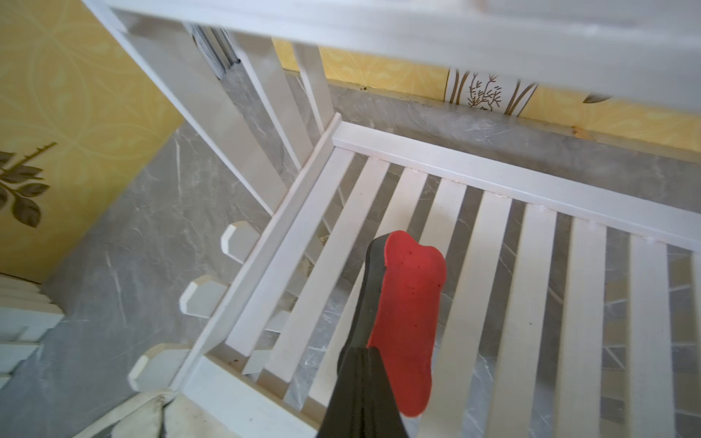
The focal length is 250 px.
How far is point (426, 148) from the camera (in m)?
0.20
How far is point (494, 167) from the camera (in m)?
0.18
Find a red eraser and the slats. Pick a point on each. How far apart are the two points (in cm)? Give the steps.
Red eraser: at (408, 314), depth ≈ 11.0 cm
Slats: at (531, 303), depth ≈ 15.0 cm
Gap across the image ≈ 8.3 cm
Depth gap = 15.0 − 11.0 = 4.0 cm
Straight-line distance = √(gap across the image² + depth gap²) = √(8.3² + 4.0²) = 9.2 cm
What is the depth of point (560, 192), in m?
0.17
